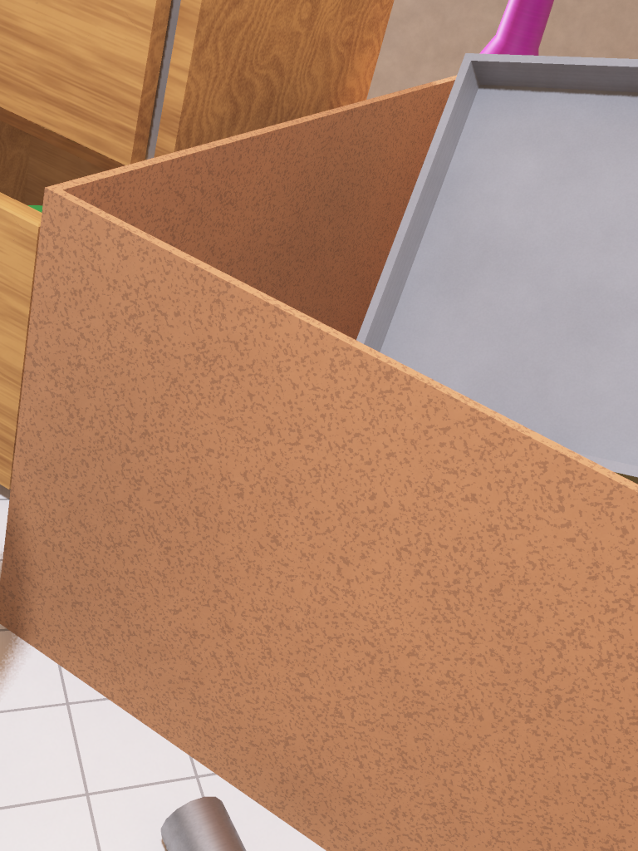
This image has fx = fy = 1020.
Query: If you measured from the camera, would the point at 366,292 or the point at 1,543 be closer?
Result: the point at 1,543
Query: If you measured from the camera, would the point at 144,321 or the point at 91,105 be closer?
Result: the point at 144,321
Query: Looking at this photo, what's the depth of the point at 431,685, in inches?
Result: 14.4 inches
Query: Guess how far the point at 435,627 is from the lens. (Unit: inches)
Result: 13.9 inches
Query: From where this photo was taken, how far away is the point at 529,806, in inches?
Result: 14.3 inches
Query: What's the spatial distance between the point at 366,292 and the point at 1,543, in inches?
Result: 12.1 inches
Query: How far apart, point to point, are the point at 91,105 and the point at 435,627, in inches?
Result: 12.1 inches
